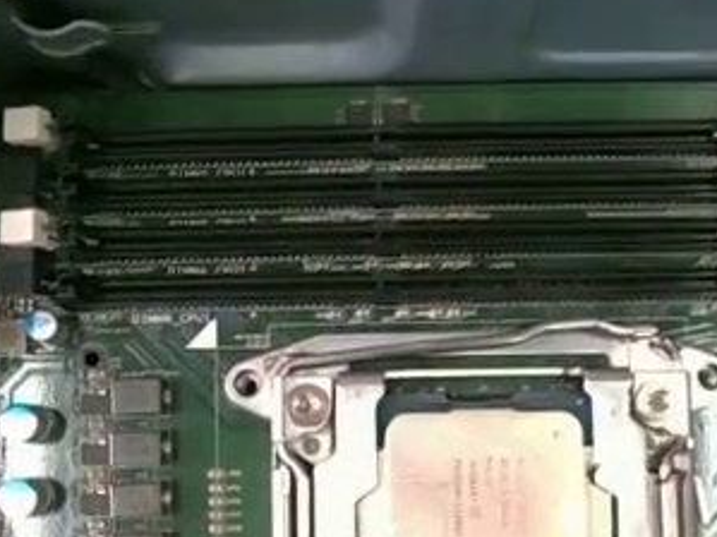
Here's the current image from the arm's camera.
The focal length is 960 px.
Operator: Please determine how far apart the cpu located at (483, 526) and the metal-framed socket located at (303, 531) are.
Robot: About 3.5cm
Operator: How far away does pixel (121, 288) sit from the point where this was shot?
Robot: About 19.5cm
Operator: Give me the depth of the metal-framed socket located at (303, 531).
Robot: About 18.2cm
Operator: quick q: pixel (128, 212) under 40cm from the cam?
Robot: Yes
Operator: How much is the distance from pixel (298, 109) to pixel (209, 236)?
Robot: About 3.3cm
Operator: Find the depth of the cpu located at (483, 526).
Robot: About 17.9cm
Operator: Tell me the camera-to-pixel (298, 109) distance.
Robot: About 20.5cm
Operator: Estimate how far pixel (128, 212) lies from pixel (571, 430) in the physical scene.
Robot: About 10.0cm
